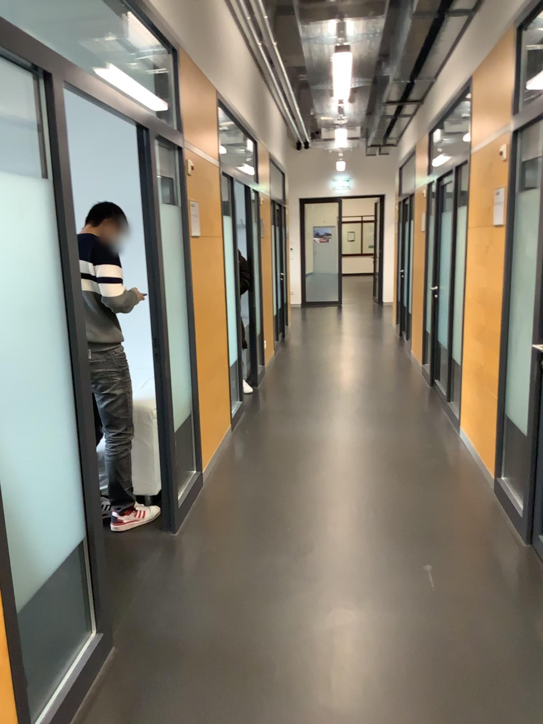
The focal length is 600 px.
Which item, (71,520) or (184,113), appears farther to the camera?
(184,113)

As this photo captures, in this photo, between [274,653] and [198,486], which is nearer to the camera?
[274,653]

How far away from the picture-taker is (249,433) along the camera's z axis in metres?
4.88

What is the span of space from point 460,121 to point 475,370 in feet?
7.08

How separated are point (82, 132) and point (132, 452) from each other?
82.8 inches

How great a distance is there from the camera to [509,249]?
340 cm

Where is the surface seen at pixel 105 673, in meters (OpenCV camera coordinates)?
(-0.60, 1.16, 2.19)

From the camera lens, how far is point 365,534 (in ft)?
10.3

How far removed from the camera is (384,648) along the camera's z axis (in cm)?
228

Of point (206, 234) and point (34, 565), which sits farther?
point (206, 234)

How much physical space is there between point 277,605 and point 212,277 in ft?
7.00

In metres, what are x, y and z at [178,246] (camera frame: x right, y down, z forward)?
(-0.49, -0.58, 3.20)

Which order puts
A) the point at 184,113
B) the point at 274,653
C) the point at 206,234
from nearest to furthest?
1. the point at 274,653
2. the point at 184,113
3. the point at 206,234

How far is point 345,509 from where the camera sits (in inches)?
136

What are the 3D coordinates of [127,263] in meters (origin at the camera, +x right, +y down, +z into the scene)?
(-0.74, -0.47, 3.13)

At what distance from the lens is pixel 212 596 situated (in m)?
2.63

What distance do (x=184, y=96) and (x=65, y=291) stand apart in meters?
2.14

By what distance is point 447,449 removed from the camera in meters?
4.39

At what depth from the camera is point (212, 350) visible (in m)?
3.97

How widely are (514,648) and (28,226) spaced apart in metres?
2.27

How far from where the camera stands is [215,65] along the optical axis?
166 inches

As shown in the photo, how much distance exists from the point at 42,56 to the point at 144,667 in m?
2.08

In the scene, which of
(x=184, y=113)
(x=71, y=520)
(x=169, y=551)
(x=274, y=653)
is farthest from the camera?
(x=184, y=113)
